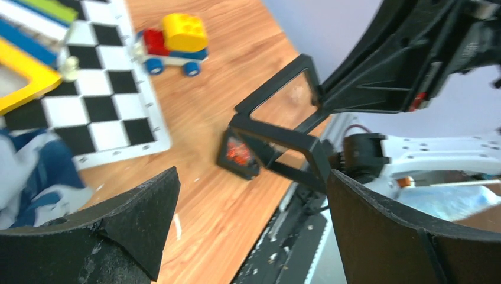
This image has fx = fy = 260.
(1) Is the white pawn's pixel x-coordinate greater than half the image width?
Solution: no
(2) To slide the white pawn toward the centre of the photo, which side of it should you push on, left or right?
Solution: left
